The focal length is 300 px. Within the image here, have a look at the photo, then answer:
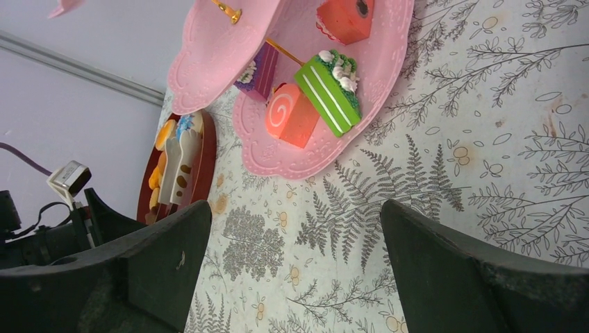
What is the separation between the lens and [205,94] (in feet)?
0.876

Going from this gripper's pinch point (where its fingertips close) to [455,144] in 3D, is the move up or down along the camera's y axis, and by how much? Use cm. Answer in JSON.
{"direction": "up", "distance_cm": 3.5}

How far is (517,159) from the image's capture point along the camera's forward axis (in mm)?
174

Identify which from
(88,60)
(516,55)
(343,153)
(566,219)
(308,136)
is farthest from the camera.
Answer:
(88,60)

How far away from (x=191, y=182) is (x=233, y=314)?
0.734ft

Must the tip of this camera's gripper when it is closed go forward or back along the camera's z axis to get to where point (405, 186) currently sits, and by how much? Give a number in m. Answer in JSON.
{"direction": "forward", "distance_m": 0.073}

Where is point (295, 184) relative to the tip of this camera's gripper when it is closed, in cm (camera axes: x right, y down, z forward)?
(-0.1, -0.3, 16.6)

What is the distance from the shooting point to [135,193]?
0.770m

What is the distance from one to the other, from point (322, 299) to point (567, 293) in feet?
0.738

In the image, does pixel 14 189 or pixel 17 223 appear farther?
pixel 14 189

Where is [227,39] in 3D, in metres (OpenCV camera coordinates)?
(-0.064, -0.119, 0.272)

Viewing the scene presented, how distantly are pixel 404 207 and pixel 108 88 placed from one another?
33.95 inches

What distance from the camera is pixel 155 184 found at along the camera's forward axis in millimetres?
617

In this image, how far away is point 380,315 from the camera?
8.33 inches

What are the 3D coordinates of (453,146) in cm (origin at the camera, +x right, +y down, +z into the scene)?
(10.7, -1.6, 20.3)

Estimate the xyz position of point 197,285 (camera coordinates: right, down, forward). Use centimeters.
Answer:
(-13.9, 16.2, 41.8)

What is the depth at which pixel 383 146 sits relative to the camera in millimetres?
247

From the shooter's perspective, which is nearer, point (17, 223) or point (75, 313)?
point (75, 313)

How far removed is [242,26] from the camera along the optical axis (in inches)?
10.10

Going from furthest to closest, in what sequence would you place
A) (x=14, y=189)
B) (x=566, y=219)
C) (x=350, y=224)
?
(x=14, y=189), (x=350, y=224), (x=566, y=219)

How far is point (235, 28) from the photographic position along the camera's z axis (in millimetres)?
267

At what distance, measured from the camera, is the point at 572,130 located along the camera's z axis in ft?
0.520

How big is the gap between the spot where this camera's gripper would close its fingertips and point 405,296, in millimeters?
63

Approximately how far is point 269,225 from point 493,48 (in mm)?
254

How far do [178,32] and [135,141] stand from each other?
1.072 feet

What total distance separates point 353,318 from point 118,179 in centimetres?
72.3
